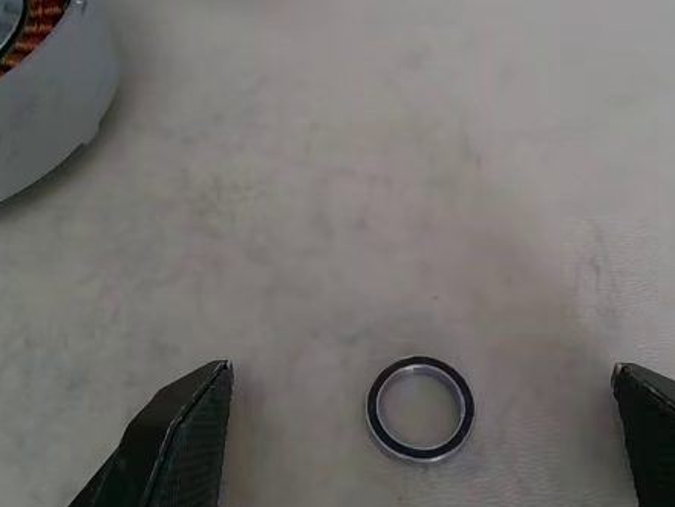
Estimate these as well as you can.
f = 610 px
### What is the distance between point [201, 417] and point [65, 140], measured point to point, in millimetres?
Just about 80 millimetres.

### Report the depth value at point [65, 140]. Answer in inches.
That's 5.3 inches.

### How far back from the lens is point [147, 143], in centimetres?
Around 14.6 centimetres.

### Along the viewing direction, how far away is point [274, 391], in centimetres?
11.1 centimetres, roughly.

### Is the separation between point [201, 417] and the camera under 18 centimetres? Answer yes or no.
yes

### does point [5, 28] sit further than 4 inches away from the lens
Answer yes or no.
yes

